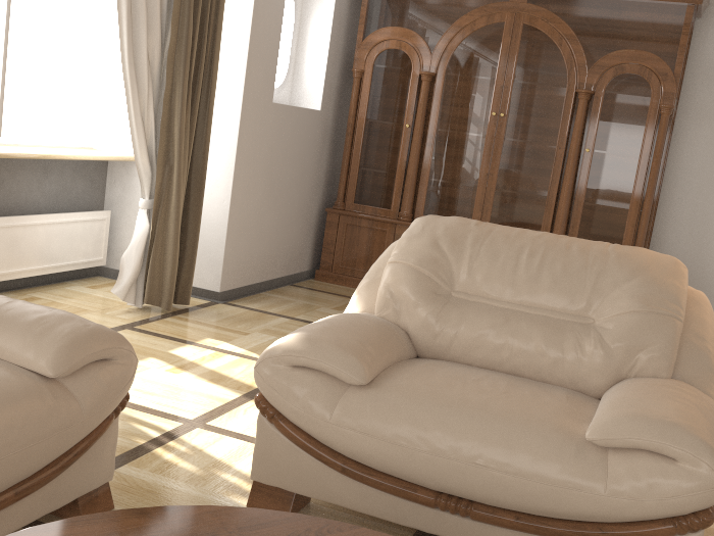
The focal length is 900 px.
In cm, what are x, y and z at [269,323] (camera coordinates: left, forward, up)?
(50, 517, -32)

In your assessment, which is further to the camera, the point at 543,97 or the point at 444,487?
the point at 543,97

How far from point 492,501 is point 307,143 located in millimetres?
4286

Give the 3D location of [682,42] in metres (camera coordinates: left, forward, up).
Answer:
(-2.07, 5.85, 1.43)

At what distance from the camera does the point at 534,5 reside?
6.13 m

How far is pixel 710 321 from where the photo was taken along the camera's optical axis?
9.76 ft

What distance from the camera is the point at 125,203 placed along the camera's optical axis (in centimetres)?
571

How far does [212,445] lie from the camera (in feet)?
10.4

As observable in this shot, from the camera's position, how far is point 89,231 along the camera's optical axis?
5.48 meters

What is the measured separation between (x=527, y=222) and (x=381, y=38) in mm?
1673

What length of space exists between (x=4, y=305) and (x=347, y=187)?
14.6ft

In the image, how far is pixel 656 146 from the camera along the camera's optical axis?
19.5 ft

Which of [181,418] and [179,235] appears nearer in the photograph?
[181,418]

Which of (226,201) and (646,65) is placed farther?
(646,65)

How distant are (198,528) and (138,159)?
3.43 metres

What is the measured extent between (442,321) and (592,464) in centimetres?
78

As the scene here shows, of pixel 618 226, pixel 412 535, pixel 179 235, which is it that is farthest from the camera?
pixel 618 226

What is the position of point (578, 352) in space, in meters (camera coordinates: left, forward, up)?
(-0.69, 2.82, -0.26)

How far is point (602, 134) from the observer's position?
6.07 metres

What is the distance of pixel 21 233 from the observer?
16.1 feet

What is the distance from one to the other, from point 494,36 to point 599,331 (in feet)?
12.6

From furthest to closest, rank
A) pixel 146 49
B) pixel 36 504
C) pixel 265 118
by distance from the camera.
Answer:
pixel 265 118 > pixel 146 49 > pixel 36 504

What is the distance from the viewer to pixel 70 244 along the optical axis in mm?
5334
